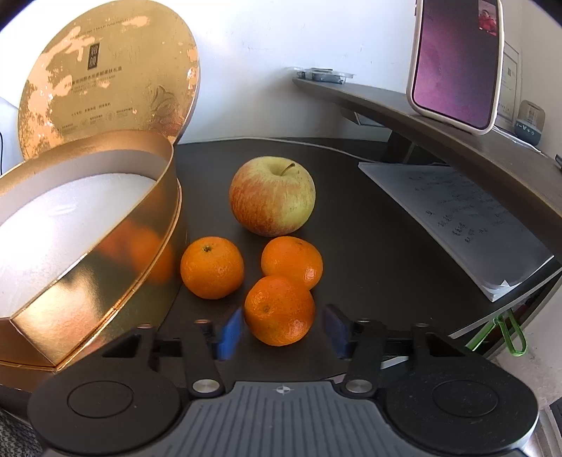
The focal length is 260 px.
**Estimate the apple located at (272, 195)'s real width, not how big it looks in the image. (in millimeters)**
74 mm

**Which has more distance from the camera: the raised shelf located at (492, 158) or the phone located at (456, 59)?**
the phone

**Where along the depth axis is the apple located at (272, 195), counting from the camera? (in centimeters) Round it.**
20 cm

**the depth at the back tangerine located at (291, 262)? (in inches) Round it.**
7 in

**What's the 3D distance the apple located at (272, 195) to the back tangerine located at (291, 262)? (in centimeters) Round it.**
6 cm

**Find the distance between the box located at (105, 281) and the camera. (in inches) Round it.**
4 in

